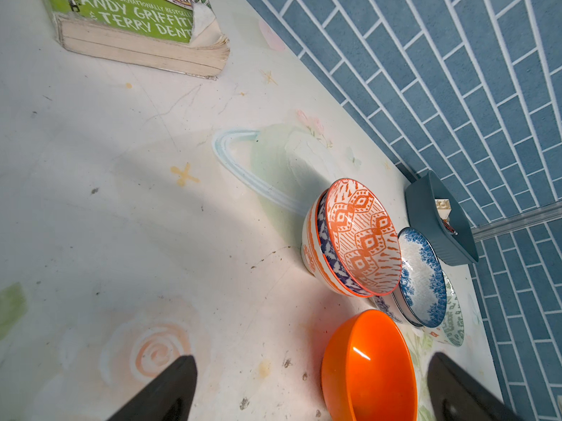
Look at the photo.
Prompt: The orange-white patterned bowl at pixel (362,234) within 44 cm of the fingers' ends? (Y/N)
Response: Y

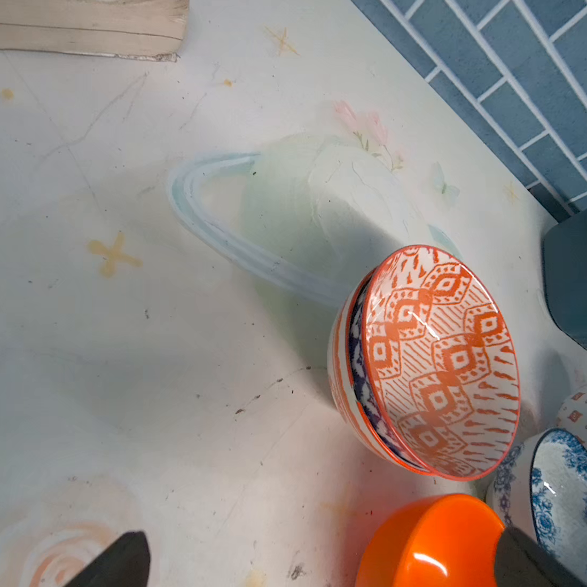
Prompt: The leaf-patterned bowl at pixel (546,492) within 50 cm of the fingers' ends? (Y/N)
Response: Y

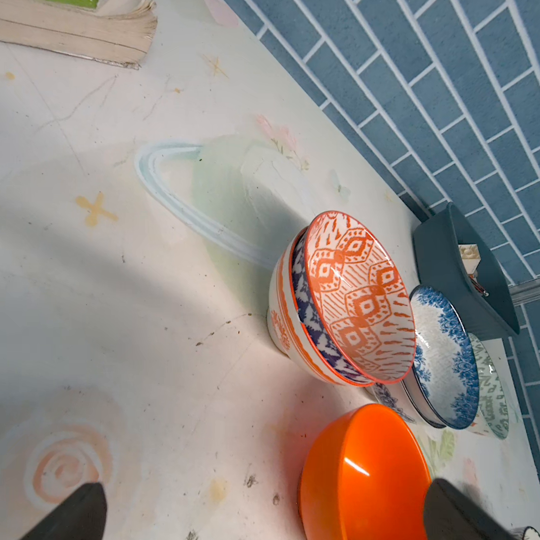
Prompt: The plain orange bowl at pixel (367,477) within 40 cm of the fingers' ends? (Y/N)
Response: Y

